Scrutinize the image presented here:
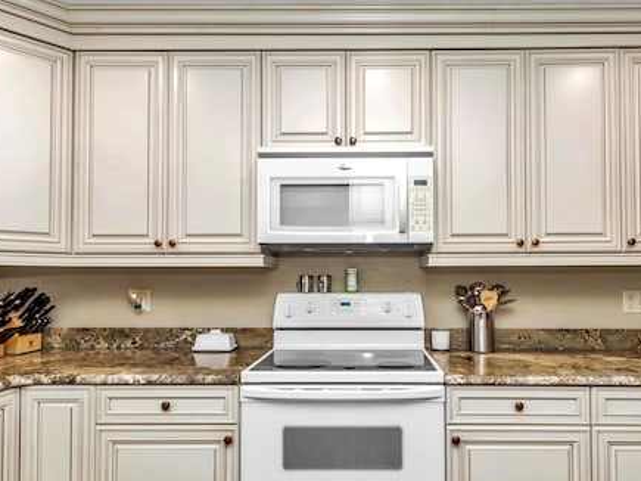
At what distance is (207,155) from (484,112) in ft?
3.91

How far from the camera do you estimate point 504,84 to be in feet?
6.91

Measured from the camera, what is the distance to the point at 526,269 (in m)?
2.34

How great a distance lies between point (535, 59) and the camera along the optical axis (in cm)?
209

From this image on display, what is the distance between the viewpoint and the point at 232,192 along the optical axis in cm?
219

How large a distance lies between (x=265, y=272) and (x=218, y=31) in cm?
108

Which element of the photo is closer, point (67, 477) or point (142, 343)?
point (67, 477)

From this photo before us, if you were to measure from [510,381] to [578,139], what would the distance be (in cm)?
107

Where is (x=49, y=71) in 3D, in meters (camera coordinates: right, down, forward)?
(-1.11, -0.69, 2.23)

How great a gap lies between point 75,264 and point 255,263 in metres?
0.75

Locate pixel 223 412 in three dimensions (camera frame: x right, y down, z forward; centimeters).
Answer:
(-34, 61, 181)

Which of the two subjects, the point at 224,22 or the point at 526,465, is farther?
the point at 224,22

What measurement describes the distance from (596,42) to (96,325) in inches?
103

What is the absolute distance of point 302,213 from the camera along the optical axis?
2.12 m

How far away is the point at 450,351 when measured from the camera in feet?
7.46

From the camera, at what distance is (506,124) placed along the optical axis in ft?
6.86

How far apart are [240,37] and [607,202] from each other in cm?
170

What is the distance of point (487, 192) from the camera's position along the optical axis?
2.08 metres

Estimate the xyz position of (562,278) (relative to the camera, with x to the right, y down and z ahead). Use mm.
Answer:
(1169, 181, 2324)

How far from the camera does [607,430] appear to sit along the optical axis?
165 cm
